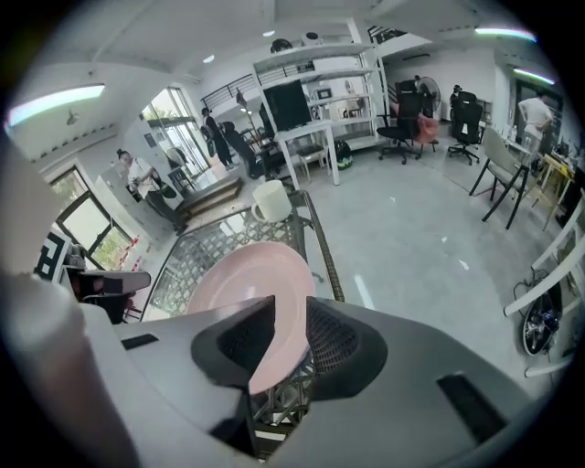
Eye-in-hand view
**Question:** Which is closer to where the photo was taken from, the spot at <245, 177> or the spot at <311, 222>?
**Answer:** spot at <311, 222>

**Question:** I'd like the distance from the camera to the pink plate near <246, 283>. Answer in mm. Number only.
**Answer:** 260

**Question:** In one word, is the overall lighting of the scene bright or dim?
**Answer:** Bright

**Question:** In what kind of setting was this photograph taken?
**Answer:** It was taken in a bright indoor workspace with office chairs, shelving and a smooth, glossy floor.

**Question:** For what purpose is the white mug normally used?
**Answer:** Holding and drinking beverages

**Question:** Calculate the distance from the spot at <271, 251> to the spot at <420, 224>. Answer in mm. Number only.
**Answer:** 1275

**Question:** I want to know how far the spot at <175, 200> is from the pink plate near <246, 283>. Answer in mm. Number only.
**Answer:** 3742

